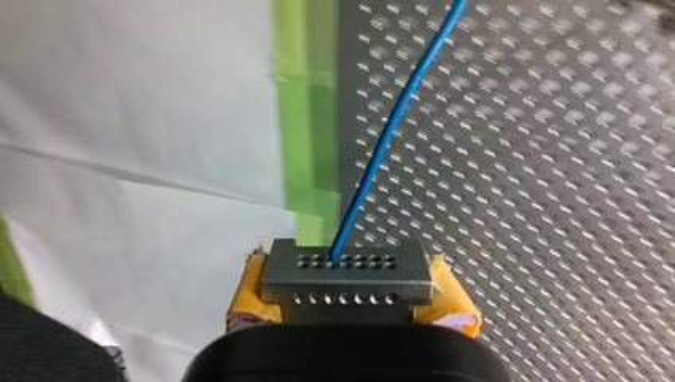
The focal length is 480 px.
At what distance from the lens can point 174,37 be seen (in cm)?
39.8

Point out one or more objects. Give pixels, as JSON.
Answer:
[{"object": "connector", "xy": [347, 269]}]

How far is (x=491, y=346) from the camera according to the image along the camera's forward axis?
0.444m

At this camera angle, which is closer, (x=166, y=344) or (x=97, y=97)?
(x=97, y=97)

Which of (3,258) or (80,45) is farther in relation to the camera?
(3,258)

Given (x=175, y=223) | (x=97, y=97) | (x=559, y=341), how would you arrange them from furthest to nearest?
(x=175, y=223) → (x=97, y=97) → (x=559, y=341)

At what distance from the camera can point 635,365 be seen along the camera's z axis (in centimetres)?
41.0

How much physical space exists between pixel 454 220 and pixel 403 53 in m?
0.140

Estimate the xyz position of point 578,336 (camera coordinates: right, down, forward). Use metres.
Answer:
(0.204, 0.113, 0.411)

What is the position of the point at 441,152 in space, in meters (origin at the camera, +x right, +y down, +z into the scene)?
(0.079, -0.041, 0.371)

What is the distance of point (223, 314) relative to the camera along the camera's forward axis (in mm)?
543

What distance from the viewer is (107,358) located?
2.153ft

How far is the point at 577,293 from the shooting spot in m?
0.396

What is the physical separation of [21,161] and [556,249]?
0.544 metres

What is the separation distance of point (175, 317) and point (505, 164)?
0.425 m

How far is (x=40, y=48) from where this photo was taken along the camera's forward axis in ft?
1.475

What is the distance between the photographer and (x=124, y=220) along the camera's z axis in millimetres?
517

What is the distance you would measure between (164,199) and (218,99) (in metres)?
0.133
